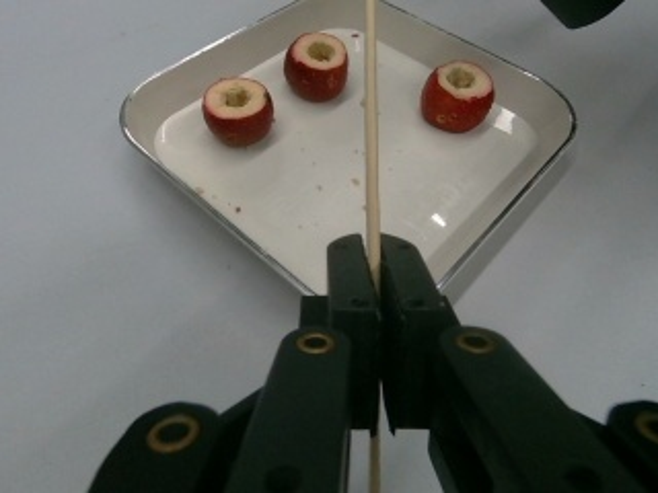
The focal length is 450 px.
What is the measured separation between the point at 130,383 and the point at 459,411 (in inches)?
4.45

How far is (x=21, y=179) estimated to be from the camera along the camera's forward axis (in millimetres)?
182

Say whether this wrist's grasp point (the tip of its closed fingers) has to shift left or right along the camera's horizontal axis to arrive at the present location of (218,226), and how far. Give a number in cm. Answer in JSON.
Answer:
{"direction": "left", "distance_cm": 5.0}

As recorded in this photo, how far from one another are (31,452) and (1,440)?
11mm

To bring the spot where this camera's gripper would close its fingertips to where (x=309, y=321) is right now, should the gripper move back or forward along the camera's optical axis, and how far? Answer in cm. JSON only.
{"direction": "back", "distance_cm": 3.1}

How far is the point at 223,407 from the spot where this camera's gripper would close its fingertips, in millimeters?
61

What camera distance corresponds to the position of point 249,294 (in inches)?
6.16

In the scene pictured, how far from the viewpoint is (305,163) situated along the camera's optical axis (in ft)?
0.618

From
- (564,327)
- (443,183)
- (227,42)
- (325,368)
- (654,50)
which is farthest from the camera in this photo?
(654,50)

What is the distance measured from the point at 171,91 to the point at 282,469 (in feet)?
0.621

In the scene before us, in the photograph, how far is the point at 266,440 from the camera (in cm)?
5.0

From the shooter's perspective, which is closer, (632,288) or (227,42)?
(632,288)

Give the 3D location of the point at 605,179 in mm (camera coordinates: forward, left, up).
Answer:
(195, -120, 29)

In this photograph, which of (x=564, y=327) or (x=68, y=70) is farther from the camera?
(x=68, y=70)

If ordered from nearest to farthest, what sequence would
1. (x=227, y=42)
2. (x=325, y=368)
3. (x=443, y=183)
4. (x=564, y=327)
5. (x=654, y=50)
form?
(x=325, y=368)
(x=564, y=327)
(x=443, y=183)
(x=227, y=42)
(x=654, y=50)

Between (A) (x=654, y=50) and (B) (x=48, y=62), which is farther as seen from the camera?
(A) (x=654, y=50)

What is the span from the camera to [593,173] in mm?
196

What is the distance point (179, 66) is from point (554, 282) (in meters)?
0.179

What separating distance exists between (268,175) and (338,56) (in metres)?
0.065

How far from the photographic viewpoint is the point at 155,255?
164 millimetres

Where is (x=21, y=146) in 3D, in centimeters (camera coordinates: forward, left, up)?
(19.2, 13.5, 4.4)

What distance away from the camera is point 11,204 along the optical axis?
17.4 centimetres

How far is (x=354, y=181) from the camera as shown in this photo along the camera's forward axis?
0.184m

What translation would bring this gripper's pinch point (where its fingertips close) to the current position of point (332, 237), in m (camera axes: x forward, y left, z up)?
(0.055, 0.006, 0.011)

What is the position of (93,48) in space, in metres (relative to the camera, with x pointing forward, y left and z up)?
(0.233, 0.125, 0.105)

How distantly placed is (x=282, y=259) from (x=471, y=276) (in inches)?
2.74

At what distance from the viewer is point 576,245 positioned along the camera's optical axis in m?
0.174
